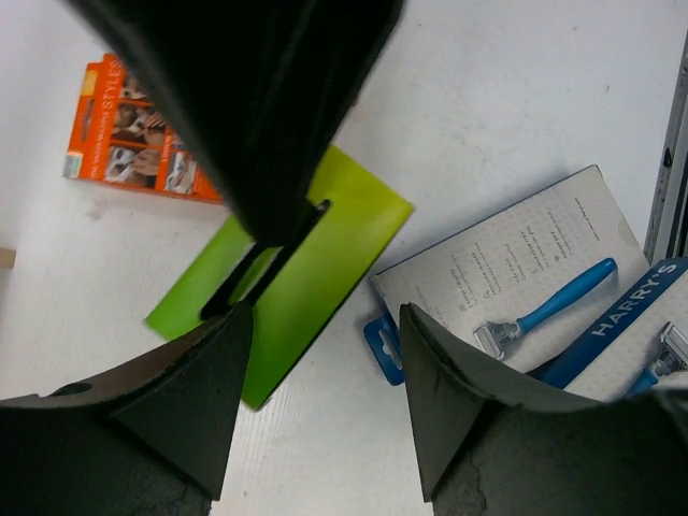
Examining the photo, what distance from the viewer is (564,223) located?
308mm

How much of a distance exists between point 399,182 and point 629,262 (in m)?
0.18

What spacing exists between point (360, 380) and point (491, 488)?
0.27m

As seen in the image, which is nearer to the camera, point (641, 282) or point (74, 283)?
point (641, 282)

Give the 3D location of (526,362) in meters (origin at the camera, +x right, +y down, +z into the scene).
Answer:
(0.132, 0.071, 0.300)

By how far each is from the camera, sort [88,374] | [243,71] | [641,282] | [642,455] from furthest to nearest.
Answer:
[88,374]
[641,282]
[243,71]
[642,455]

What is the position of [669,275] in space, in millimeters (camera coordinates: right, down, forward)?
(221, 9, 282)

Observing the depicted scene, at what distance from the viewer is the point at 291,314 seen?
152 mm

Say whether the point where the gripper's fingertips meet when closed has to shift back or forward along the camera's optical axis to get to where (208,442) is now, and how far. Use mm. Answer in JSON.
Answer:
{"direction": "back", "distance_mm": 47}

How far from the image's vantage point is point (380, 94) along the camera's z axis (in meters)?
0.35

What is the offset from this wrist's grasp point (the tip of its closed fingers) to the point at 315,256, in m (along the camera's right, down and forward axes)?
(-0.004, -0.020, 0.004)

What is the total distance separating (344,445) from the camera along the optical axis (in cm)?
33.0

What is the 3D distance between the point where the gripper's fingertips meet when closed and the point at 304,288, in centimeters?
1.2

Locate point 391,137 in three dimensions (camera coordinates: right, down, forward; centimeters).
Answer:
(4.1, -10.3, 34.5)

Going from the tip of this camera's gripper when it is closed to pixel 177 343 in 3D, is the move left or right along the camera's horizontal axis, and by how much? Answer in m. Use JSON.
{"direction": "left", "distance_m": 0.035}

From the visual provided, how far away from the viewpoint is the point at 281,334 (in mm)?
152

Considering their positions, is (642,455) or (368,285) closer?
(642,455)

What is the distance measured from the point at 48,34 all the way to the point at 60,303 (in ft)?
0.72

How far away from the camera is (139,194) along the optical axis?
13.29 inches

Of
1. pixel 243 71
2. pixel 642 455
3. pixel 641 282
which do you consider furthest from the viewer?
pixel 641 282

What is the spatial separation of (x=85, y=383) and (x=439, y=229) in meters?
0.29

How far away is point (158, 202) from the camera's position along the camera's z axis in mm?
338

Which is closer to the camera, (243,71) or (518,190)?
(243,71)

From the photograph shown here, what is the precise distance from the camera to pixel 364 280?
0.34 meters

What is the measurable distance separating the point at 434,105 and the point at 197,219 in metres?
0.21

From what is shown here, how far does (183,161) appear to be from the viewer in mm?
315

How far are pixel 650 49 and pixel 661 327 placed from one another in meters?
0.24
